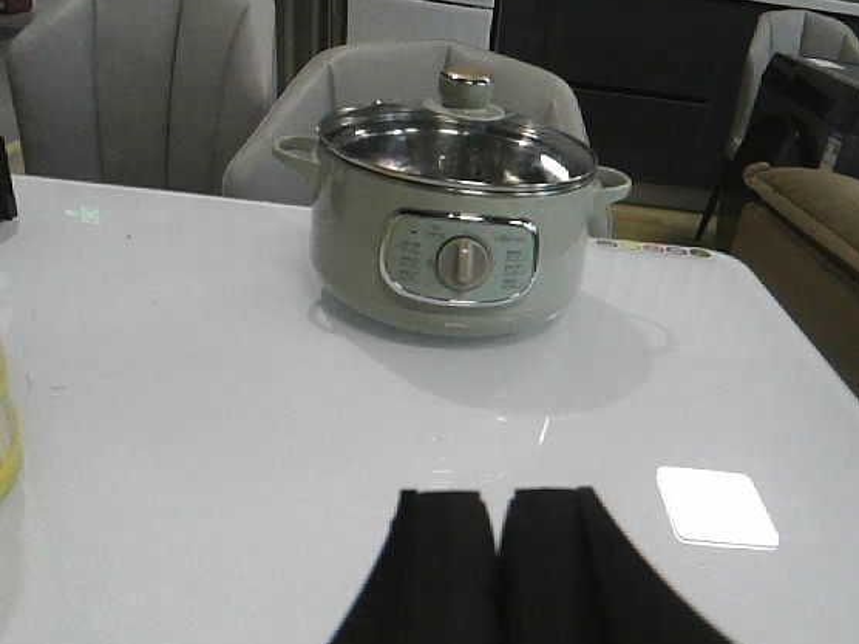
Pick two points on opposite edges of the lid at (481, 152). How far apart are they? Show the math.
Physical size ~ 23.0 cm
Edge pixels: (320, 138), (594, 162)
Size in the image = sqrt((594 - 320)**2 + (162 - 138)**2) = 275 px
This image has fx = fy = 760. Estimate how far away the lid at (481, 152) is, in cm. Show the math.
Distance = focal length * physical size / size in the image = 760 * 23.0 / 275 = 63.6 cm
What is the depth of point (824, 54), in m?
2.876
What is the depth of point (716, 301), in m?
0.789
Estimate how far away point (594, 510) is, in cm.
10.8
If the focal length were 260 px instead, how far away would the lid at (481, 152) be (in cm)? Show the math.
Distance = focal length * physical size / size in the image = 260 * 23.0 / 275 = 21.7 cm
